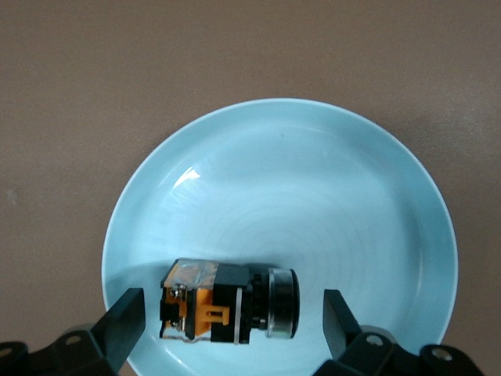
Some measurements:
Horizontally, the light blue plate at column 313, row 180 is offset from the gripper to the right.
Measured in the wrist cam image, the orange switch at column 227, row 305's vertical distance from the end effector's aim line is 11 mm up.
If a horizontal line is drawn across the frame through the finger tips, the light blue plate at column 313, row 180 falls above it.
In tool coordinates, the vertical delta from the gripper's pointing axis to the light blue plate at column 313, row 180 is 68 mm up.
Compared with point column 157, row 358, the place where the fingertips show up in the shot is higher.
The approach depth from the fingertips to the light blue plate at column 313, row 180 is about 8 mm.
